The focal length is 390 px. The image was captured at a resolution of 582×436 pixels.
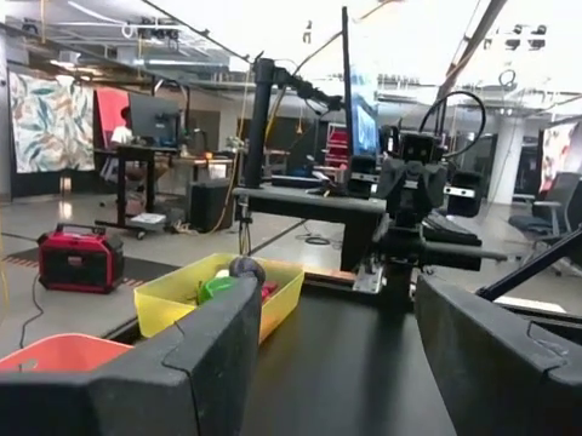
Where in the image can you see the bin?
(186, 297)

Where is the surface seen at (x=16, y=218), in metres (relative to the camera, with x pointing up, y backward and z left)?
(-0.008, -4.559, 3.139)

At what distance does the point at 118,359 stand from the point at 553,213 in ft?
16.34

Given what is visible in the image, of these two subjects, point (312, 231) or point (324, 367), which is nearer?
point (324, 367)

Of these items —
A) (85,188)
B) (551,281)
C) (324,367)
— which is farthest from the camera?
(85,188)

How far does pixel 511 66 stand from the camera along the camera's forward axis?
4.76 meters

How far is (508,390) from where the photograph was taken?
63 mm

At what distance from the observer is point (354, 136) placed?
1062 millimetres

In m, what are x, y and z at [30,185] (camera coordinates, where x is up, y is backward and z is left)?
(0.431, -5.363, 3.496)

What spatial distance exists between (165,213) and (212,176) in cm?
80.0

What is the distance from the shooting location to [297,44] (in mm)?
5172

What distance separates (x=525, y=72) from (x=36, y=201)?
6545mm

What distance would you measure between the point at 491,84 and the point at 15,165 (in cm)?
629.0

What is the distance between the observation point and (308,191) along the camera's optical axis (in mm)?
1223

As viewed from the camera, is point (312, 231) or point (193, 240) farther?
point (312, 231)

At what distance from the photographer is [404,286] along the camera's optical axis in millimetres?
750

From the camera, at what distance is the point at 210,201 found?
4.63 meters

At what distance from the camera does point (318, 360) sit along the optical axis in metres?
0.54
